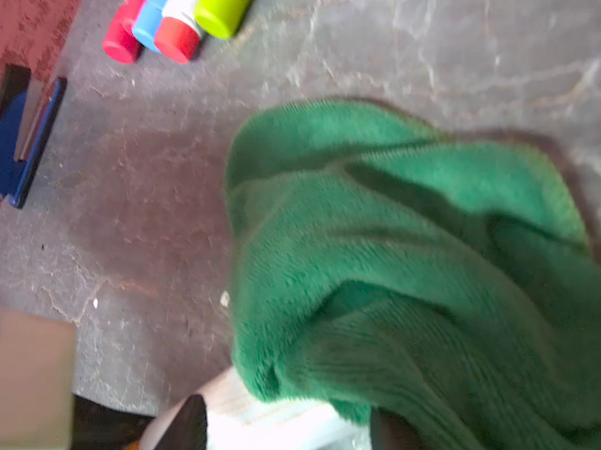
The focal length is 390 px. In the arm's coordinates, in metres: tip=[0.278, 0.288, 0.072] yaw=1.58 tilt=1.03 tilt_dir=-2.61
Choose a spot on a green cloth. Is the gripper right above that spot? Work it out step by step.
Green cloth: at (430, 280)
Spot straight below the gripper: (311, 416)
Gap right in the picture ~ 0.028 m
Gap up in the picture ~ 0.034 m
Picture right, in the arm's axes = (cos(yaw), sin(yaw)) = (cos(1.58), sin(1.58)) = (-0.009, 1.000)
Picture up, in the arm's axes = (-sin(yaw), cos(yaw)) = (-1.000, -0.009)
Move = gap right * picture right + gap up * picture up = 0.028 * (-0.009, 1.000) + 0.034 * (-1.000, -0.009) = (-0.034, 0.028) m
Goal = tip + move = (0.278, 0.288) + (-0.034, 0.028) = (0.244, 0.316) m
Length of the move = sqrt((-0.034)**2 + 0.028**2) = 0.044 m
Lined up (within 0.02 m)? 0.044 >= 0.02, so no
